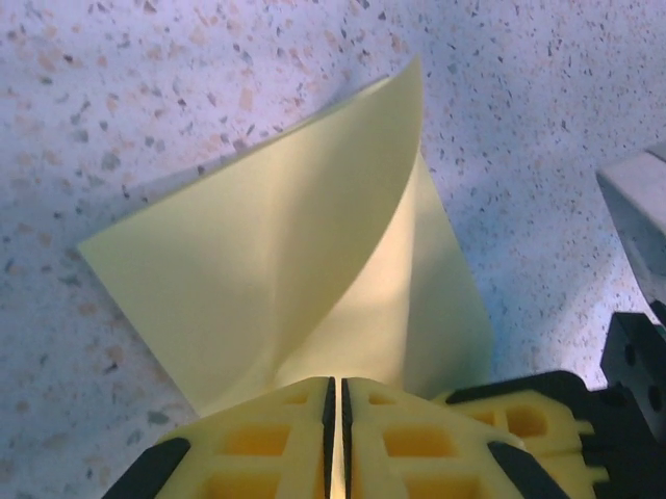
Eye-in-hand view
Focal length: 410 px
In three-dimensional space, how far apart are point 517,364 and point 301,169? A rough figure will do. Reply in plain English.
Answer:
The actual distance between point 517,364 and point 301,169 is close to 5 inches.
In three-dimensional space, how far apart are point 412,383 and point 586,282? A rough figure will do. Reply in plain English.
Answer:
The actual distance between point 412,383 and point 586,282 is close to 5 inches.
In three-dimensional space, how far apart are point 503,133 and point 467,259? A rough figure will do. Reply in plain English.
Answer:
The actual distance between point 503,133 and point 467,259 is close to 2 inches.
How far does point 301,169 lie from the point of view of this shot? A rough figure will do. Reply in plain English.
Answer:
Looking through the camera, point 301,169 is about 4 inches away.
